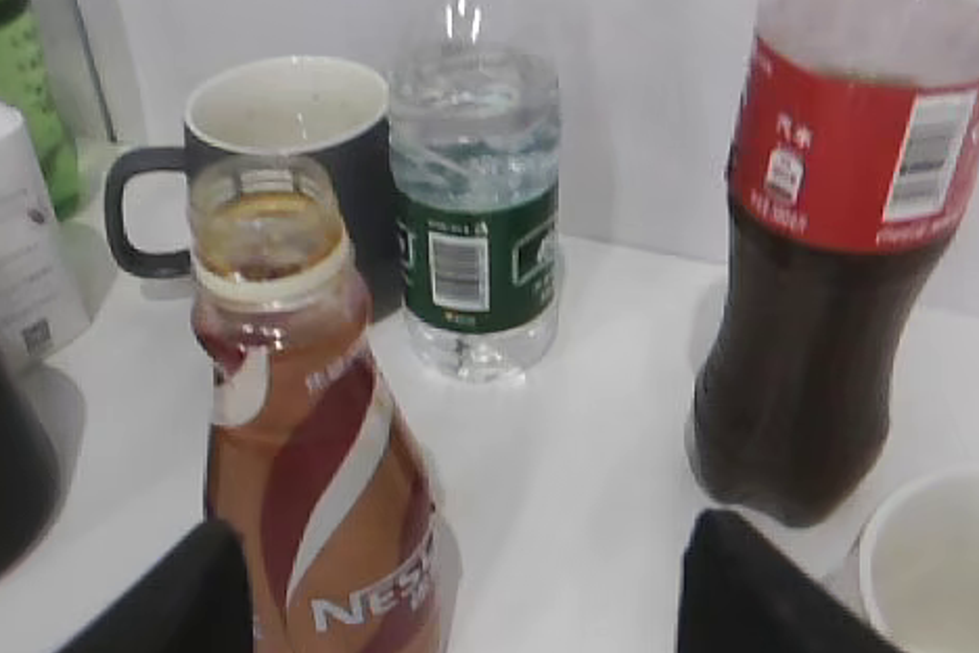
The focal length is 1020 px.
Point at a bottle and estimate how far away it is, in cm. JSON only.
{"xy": [471, 76], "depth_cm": 31.9}
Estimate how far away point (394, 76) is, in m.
0.331
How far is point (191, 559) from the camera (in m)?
0.106
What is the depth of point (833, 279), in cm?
25.4
